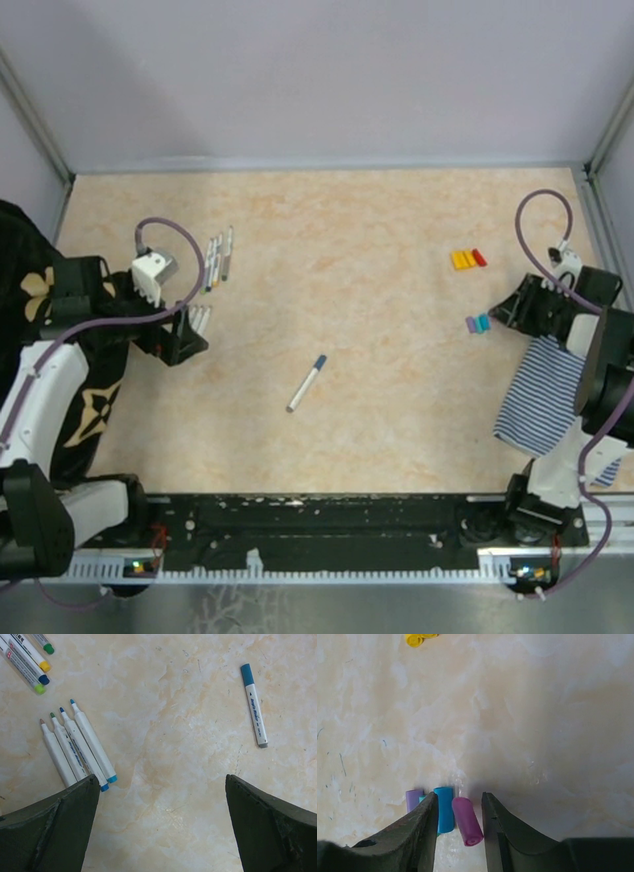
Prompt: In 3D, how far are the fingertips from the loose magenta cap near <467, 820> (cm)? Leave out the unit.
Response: 2.1

